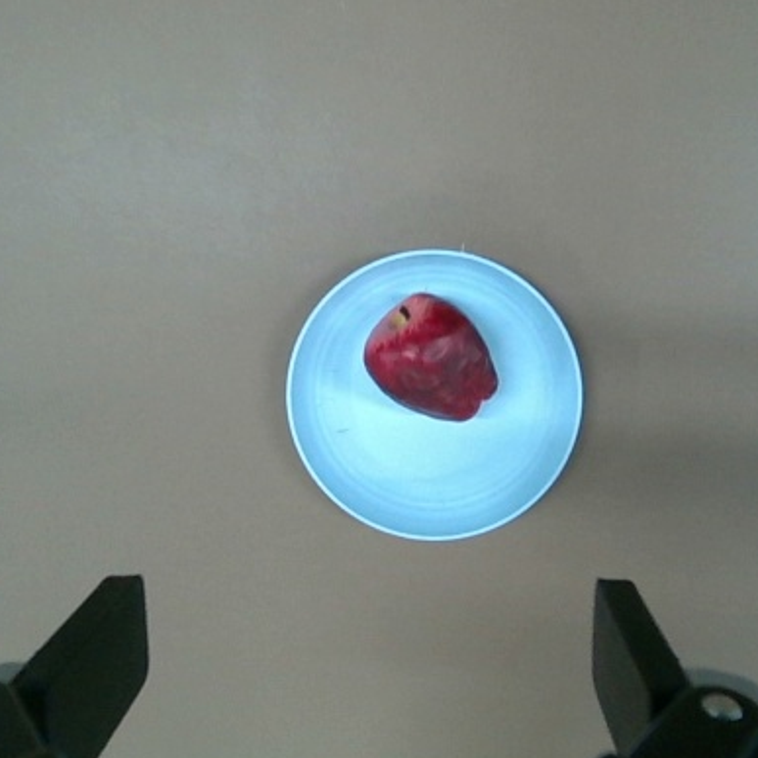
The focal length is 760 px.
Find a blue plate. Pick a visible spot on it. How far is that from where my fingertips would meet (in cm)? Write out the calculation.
Where the fingertips would meet: at (369, 624), depth ≈ 16.4 cm
Blue plate: at (422, 476), depth ≈ 54.3 cm
Forward = object depth - fingertip depth = 54.3 - 16.4 = 37.9 cm
Right of the fingertips ≈ 1.4 cm
Down from the fingertips ≈ 3.7 cm
Straight-line distance = √(forward² + right² + down²) = √(37.9² + 1.4² + 3.7²) = 38.1 cm
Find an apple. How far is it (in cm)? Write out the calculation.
Location: (426, 357)
Edge pixels: (385, 315), (478, 408)
Size in the image = √((478 - 385)² + (408 - 315)²) = 132 px
True size ≈ 8.3 cm
Distance from the camera = focal length × true size / size in the image = 760 × 8.3 / 132 = 47.8 cm
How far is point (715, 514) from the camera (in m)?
0.542
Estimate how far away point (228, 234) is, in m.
0.534
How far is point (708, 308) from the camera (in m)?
0.525
